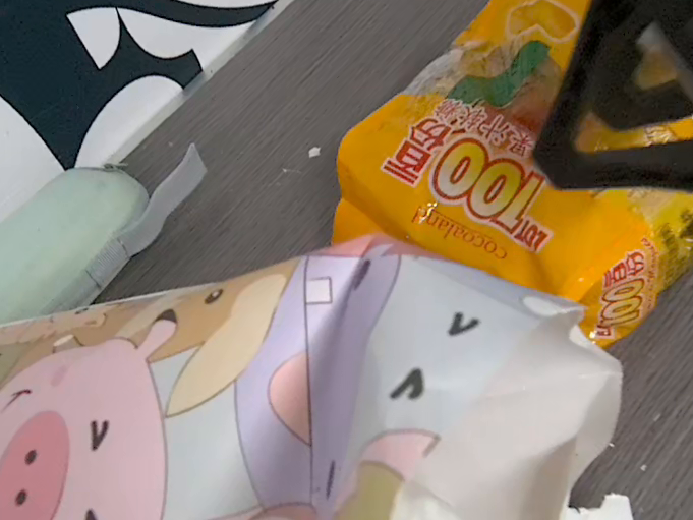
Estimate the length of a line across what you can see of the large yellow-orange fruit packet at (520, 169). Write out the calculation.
True size ≈ 13.5 cm
Edge pixels: (422, 73), (655, 301)
Size in the image = √((655 - 422)² + (301 - 73)²) = 326 px
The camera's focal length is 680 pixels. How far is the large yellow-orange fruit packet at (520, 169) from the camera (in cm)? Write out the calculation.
Distance = focal length · true size / size in the image = 680 · 13.5 / 326 = 28.2 cm
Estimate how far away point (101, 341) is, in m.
0.176
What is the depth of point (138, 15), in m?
0.436
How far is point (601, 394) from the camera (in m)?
0.103
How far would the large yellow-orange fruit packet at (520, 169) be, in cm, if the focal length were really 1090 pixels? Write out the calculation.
Distance = focal length · true size / size in the image = 1090 · 13.5 / 326 = 45.1 cm
